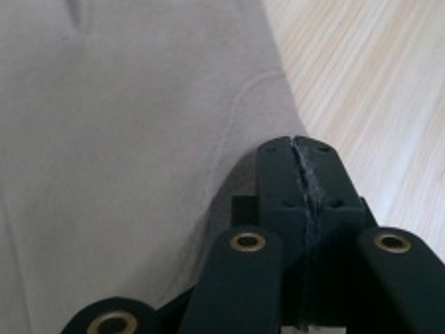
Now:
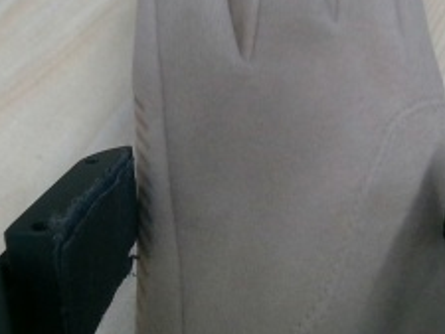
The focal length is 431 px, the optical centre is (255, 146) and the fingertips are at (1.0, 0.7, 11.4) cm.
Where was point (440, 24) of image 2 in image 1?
[296, 64]
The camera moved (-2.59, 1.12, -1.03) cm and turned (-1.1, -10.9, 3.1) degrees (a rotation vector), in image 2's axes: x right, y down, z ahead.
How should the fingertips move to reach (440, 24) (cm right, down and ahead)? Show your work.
In image 1: (296, 64)
Lens distortion: small
Without the rotation = (296, 64) rotated by (1.1, 10.9, -3.1) degrees = (377, 48)
Shift in x = 377 - 440 = -63 px
Pixels from centre = 377 - 255 = 122 px
Depth = (focal length × move right - pixels from centre × move ahead) / shift = (431 × (-2.59) - 122 × (-1.03)) / (-63) = (-1116.29 - (-125.66)) / (-63) = -990.63 / (-63) = 15.7 cm
Right of the camera = (x - centre x) × depth / focal length = (440 - 255) × 15.7 / 431 = 6.7 cm
Down from the camera = (y - centre y) × depth / focal length = (24 - 146) × 15.7 / 431 = -4.4 cm
From the fingertips = (right, down, depth) - fingertips = (6.7, -4.4, 15.7) - (1.0, 0.7, 11.4) = (5.7, -5.1, 4.3) cm
Would closing now pinch that exact spot? no
